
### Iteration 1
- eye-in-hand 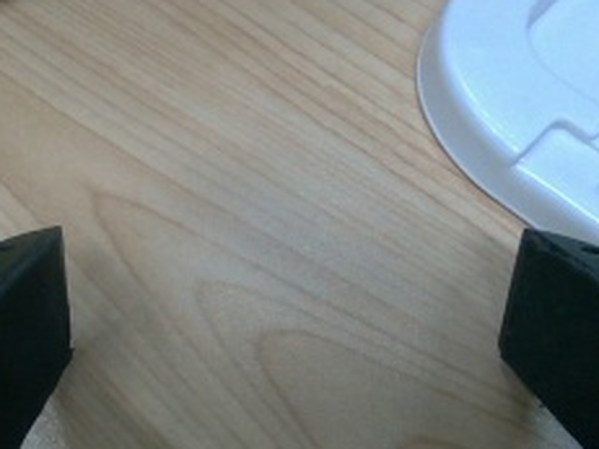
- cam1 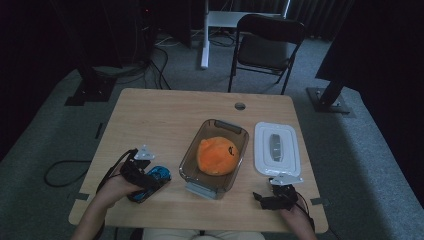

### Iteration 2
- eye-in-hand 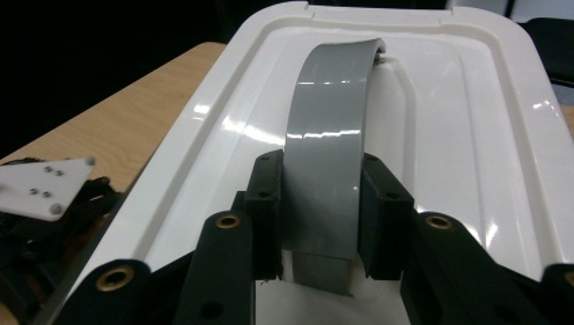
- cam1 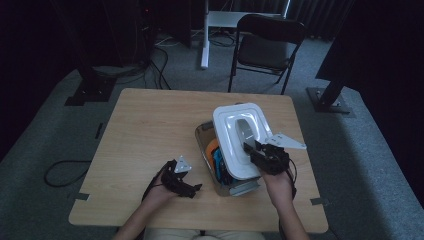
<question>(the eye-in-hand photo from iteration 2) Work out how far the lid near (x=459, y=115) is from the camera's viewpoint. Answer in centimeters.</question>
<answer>18.4 centimetres</answer>
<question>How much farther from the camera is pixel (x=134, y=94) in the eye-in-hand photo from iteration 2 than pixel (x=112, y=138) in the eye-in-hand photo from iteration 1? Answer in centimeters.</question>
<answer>42.7 centimetres</answer>
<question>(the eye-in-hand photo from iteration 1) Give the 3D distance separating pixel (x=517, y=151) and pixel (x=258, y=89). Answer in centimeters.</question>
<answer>5.7 centimetres</answer>
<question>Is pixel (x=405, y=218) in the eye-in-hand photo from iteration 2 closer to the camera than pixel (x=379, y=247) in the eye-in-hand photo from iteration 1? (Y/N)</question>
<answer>Y</answer>
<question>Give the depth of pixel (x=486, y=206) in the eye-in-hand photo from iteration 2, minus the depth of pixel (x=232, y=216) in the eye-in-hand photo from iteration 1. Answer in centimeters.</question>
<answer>2.1 centimetres</answer>
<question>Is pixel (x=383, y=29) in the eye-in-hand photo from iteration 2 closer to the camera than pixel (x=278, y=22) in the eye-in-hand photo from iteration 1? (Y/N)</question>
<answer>N</answer>
